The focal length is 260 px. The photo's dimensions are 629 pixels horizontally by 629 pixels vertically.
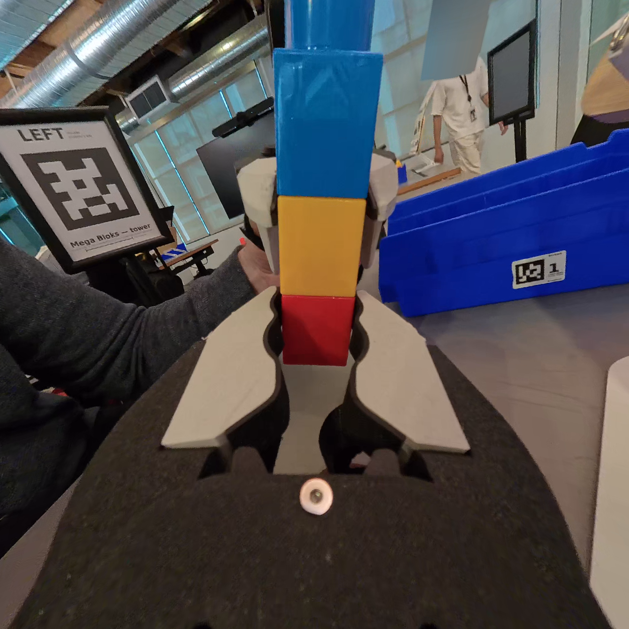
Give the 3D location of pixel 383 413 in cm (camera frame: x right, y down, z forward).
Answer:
(1.8, 2.6, 6.8)

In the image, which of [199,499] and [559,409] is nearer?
[199,499]

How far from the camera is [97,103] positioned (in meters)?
4.075

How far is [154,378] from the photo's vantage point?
1.130 feet

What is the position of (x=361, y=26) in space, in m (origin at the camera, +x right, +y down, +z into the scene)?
(0.013, -0.082, 0.075)

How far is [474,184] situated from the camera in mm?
387

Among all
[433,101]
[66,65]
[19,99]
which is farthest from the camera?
[19,99]

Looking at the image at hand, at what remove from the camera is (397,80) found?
395.8 centimetres

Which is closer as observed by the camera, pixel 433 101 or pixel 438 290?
pixel 438 290

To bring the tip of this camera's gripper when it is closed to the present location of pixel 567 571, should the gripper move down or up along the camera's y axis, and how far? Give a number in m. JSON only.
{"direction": "down", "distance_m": 0.053}

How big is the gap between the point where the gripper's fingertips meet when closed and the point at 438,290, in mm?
194

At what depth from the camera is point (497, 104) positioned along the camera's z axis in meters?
1.331

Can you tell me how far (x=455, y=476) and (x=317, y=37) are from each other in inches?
4.65

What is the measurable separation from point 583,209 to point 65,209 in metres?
0.856

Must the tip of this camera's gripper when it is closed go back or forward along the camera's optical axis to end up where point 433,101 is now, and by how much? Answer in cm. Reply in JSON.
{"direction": "forward", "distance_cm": 225.9}

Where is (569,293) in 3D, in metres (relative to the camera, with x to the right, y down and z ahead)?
(0.245, -0.020, 0.254)

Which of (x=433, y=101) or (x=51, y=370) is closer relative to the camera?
(x=51, y=370)

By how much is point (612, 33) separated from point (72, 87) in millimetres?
4689

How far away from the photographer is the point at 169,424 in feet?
0.213

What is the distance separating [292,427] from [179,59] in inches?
219.52

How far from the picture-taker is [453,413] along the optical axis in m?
0.069

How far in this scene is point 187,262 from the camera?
287.9 cm

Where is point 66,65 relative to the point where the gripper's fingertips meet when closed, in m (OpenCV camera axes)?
(-2.610, -2.609, 2.628)

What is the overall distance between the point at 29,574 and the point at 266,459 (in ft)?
0.611

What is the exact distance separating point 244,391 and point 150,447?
24 millimetres

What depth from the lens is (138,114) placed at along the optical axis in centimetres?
405.4

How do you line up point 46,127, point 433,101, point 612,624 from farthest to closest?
1. point 433,101
2. point 46,127
3. point 612,624
